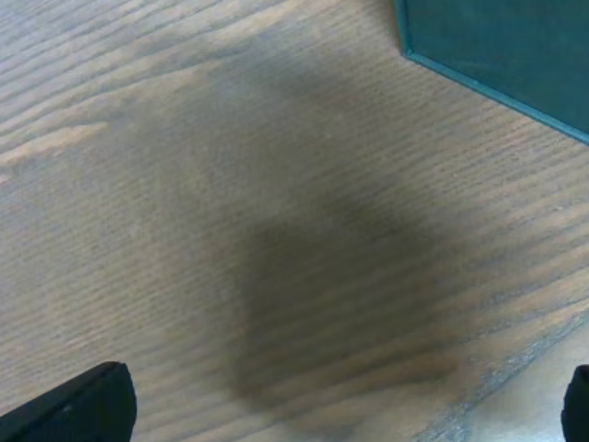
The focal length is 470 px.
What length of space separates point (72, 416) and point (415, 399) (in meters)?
0.13

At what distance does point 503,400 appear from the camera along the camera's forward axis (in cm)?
16.5

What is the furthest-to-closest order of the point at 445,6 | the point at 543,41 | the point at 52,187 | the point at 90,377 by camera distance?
the point at 52,187 > the point at 445,6 > the point at 543,41 > the point at 90,377

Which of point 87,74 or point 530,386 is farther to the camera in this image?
point 87,74

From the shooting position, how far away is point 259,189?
0.717 ft

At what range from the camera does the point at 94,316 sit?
227mm

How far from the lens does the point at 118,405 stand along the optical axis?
0.10 meters

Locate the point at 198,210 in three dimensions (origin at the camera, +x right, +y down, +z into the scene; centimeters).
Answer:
(-4.4, -0.5, 22.5)

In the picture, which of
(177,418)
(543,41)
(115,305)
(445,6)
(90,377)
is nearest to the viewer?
(90,377)

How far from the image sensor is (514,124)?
190 mm

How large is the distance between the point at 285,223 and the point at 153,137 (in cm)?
8.7

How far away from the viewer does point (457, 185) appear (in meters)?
0.19

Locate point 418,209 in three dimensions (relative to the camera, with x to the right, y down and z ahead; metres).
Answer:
(0.053, -0.005, 0.194)

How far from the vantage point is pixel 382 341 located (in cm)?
18.4

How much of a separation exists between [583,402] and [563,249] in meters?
0.10

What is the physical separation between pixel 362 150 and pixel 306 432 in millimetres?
120

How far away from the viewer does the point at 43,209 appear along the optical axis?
0.830 ft

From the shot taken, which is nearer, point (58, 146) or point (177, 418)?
point (177, 418)

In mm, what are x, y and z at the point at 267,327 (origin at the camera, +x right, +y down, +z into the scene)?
(-11, 45, 200)

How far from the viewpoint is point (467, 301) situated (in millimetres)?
178

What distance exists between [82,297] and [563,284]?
0.696ft

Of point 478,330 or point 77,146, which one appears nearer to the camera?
point 478,330

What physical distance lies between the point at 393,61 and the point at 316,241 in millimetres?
92
